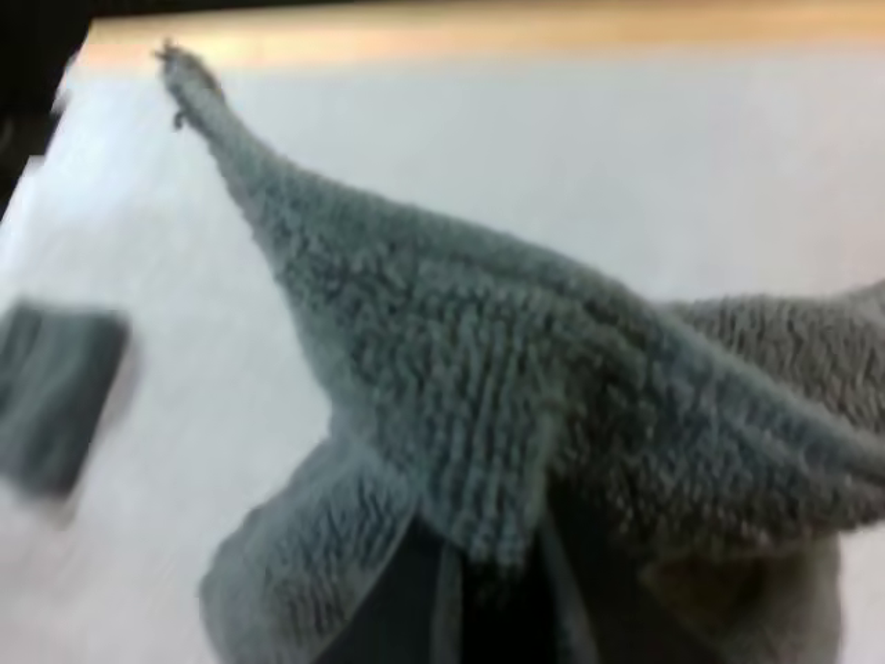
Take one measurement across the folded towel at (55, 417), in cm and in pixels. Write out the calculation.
Physical size ≈ 14.6 cm
Edge pixels: (48, 495), (66, 309)
Size in pixels = √((66 − 48)² + (495 − 309)²) = 187 px
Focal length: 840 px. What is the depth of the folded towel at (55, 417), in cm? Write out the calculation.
Depth = focal length × physical size ÷ size in pixels = 840 × 14.6 ÷ 187 = 65.6 cm
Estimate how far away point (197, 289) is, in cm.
65.7
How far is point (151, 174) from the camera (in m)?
0.719
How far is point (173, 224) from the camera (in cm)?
69.0
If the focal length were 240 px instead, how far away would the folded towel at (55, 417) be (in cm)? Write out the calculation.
Depth = focal length × physical size ÷ size in pixels = 240 × 14.6 ÷ 187 = 18.7 cm
